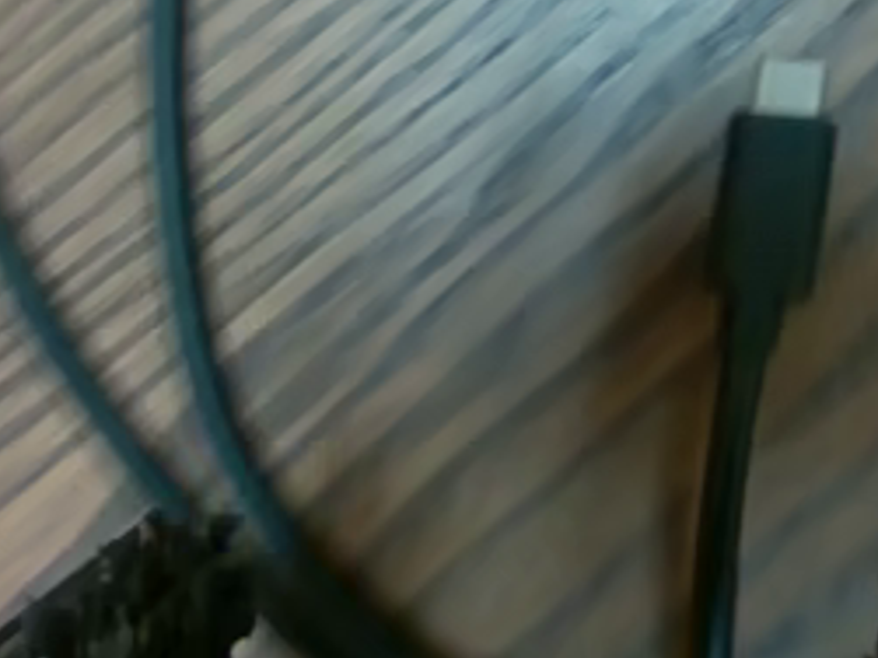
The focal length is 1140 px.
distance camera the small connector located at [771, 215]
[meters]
0.128 meters

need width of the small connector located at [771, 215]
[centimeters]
1.2 centimeters

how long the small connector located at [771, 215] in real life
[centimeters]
2.8 centimeters

